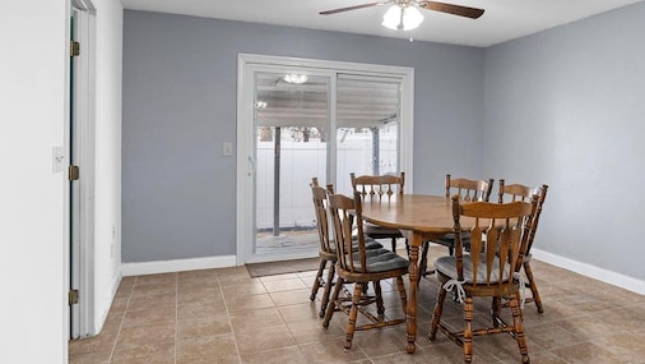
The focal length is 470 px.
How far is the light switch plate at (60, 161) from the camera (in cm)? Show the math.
Edges: (59, 146), (59, 173)
True span ≈ 11.2 cm
Span in the image = 173 - 146 = 27 px
Depth = focal length × true span / span in the image = 470 × 11.2 / 27 = 195.0 cm
